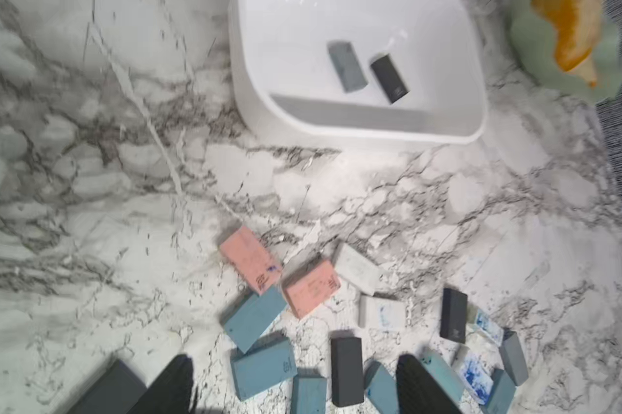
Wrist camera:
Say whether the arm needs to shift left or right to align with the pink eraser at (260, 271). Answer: It's left for the pink eraser at (260, 271).
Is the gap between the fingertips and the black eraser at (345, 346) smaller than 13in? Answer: Yep
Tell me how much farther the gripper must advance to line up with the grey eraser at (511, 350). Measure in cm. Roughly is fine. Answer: Still 17cm.
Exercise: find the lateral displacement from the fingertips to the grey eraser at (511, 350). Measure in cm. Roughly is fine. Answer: Probably 23cm right.
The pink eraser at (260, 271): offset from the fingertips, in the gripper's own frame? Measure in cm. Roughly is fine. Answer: It's 2cm left, 7cm down and 12cm forward.
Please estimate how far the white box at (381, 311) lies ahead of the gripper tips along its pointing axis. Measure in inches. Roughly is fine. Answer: About 6in.
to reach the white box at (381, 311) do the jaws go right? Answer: Yep
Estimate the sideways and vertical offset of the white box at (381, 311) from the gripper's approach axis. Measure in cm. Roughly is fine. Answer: It's 8cm right and 13cm down.
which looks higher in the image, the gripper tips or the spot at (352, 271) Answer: In the image, the spot at (352, 271) appears higher than the gripper tips.
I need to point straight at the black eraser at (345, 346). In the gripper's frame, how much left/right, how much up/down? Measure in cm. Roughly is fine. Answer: The gripper should go 4cm right and 14cm down.
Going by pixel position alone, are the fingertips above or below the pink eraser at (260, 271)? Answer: The fingertips appear below the pink eraser at (260, 271) in the picture.
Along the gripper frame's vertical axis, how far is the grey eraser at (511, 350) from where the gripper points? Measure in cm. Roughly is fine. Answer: Go 21cm down.
